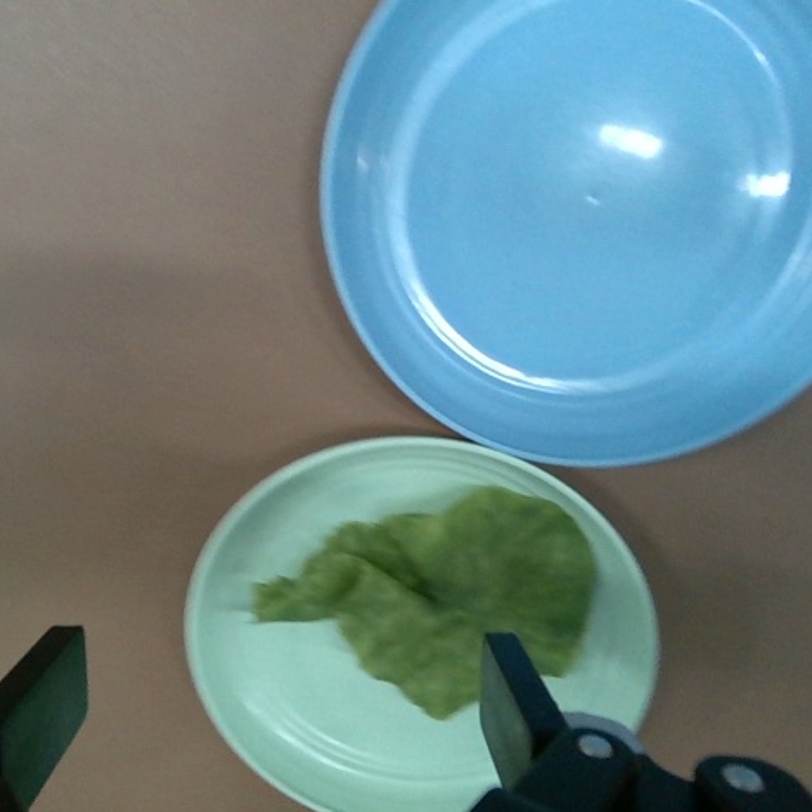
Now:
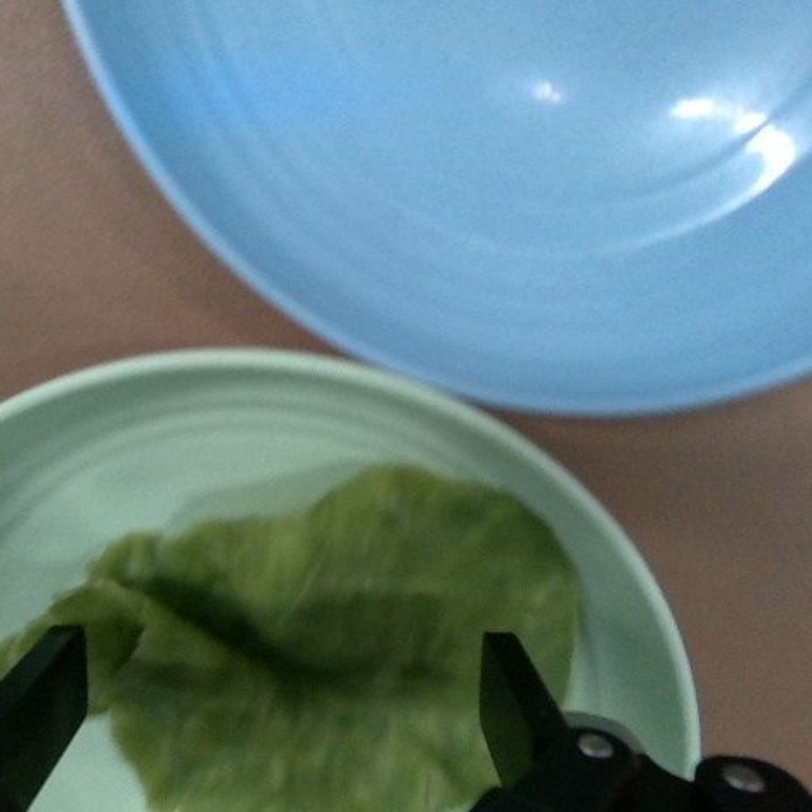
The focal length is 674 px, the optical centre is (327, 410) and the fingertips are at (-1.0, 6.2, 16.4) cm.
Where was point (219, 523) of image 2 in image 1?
[395, 517]
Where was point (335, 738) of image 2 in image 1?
[457, 631]
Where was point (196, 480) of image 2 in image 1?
[382, 493]
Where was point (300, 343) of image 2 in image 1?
[441, 431]
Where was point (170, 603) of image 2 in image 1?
[371, 560]
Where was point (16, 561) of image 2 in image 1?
[287, 536]
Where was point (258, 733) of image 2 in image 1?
[419, 628]
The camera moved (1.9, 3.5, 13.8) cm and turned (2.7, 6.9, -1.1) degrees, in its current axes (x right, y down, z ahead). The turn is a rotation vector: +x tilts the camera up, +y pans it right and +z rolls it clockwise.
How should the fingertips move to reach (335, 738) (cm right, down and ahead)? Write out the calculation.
Match in image 1: (457, 631)
Lens distortion: small
With the camera's turn undone = (457, 631) rotated by (-2.7, -6.9, 1.1) degrees = (371, 665)
Shift in y = 665 - 738 = -73 px
Pixels from centre = 665 - 410 = 255 px
Depth = (focal length · move down - pixels from centre · move ahead) / shift = (674 · 3.5 - 255 · 13.8) / (-73) = (2359 - 3519) / (-73) = -1160 / (-73) = 15.9 cm
Right of the camera = (x - centre x) · depth / focal length = (335 - 327) · 15.9 / 674 = 0.2 cm
Down from the camera = (y - centre y) · depth / focal length = (738 - 410) · 15.9 / 674 = 7.7 cm
From the fingertips = (right, down, depth) - fingertips = (0.2, 7.7, 15.9) - (-1.0, 6.2, 16.4) = (1.2, 1.5, -0.5) cm
Would closing now pinch that exact spot? maybe
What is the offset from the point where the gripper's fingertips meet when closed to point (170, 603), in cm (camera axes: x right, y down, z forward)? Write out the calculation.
Match in image 1: (371, 560)
Lens distortion: small
With the camera's turn undone = (371, 560) rotated by (-2.7, -6.9, 1.1) degrees = (287, 594)
Shift in x = 287 - 170 = 117 px
Pixels from centre = 287 - 327 = -40 px
Depth = (focal length · move right - pixels from centre · move ahead) / shift = (674 · 1.9 - (-40) · 13.8) / 117 = (1280.6 - (-552)) / 117 = 1832.6 / 117 = 15.7 cm
Right of the camera = (x - centre x) · depth / focal length = (170 - 327) · 15.7 / 674 = -3.7 cm
Down from the camera = (y - centre y) · depth / focal length = (603 - 410) · 15.7 / 674 = 4.5 cm
From the fingertips = (right, down, depth) - fingertips = (-3.7, 4.5, 15.7) - (-1.0, 6.2, 16.4) = (-2.7, -1.7, -0.7) cm
Would closing now pinch that exact spot? no
